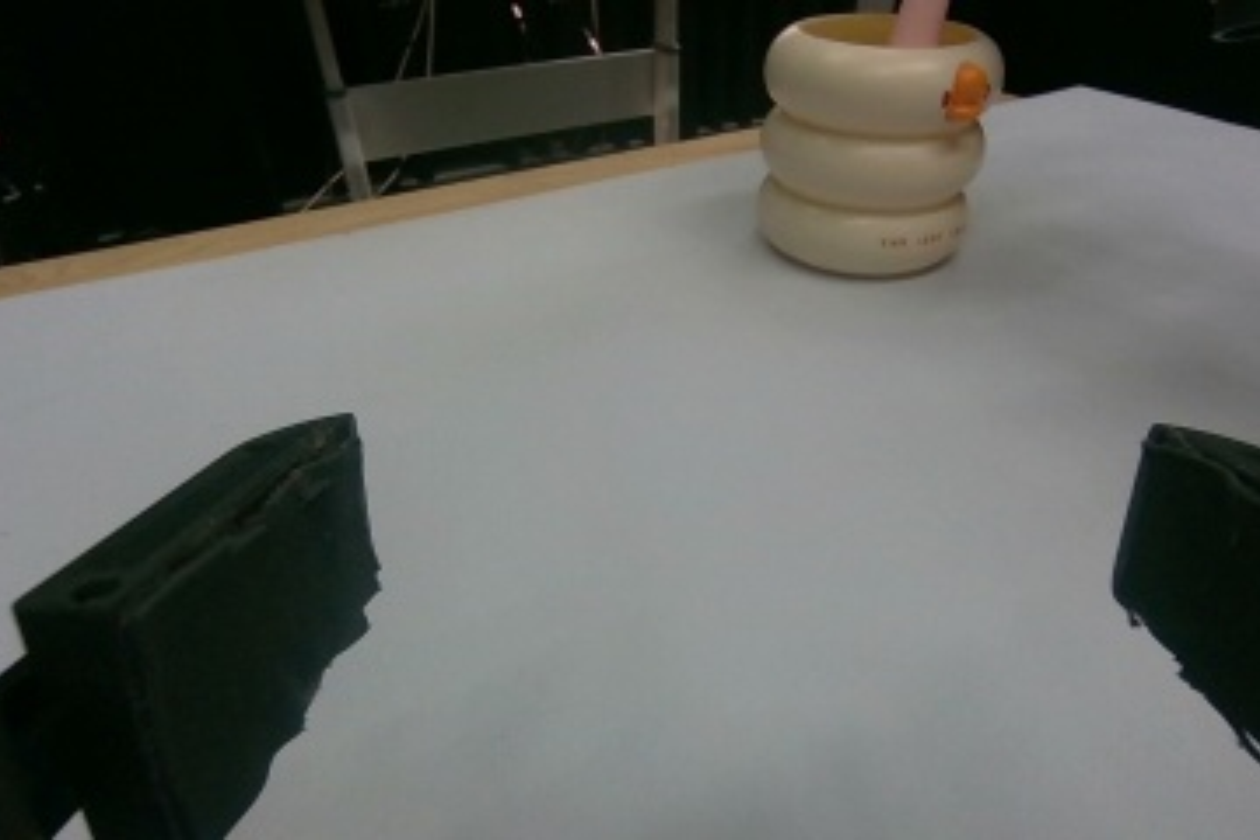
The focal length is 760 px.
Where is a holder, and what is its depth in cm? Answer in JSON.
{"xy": [876, 148], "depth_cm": 31.9}
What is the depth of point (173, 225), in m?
1.65
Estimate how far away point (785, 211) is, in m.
0.36
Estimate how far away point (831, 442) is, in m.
0.26
